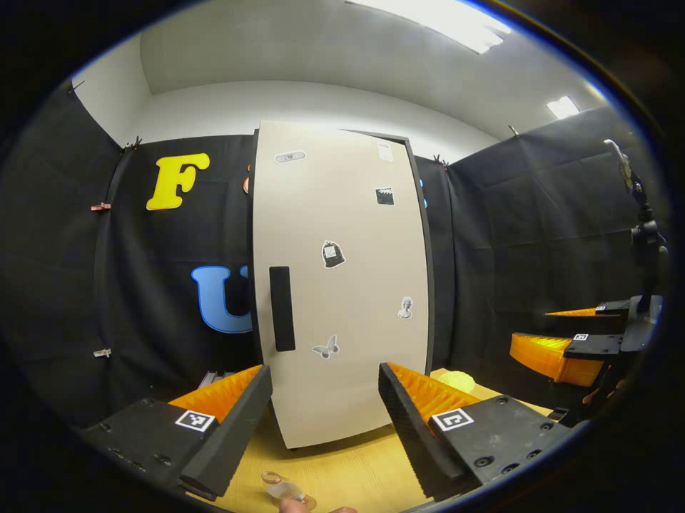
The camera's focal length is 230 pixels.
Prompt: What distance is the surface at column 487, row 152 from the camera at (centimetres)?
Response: 102.3 cm

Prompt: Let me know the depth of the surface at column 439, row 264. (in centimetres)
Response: 115.5 cm

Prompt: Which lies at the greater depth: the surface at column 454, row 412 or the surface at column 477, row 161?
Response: the surface at column 477, row 161

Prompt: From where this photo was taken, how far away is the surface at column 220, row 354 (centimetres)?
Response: 71.7 cm

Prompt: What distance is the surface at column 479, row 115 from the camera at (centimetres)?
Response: 126.5 cm

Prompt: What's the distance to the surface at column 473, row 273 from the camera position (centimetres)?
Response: 109.5 cm

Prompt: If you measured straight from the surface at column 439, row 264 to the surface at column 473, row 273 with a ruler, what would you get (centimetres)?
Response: 20.3 cm

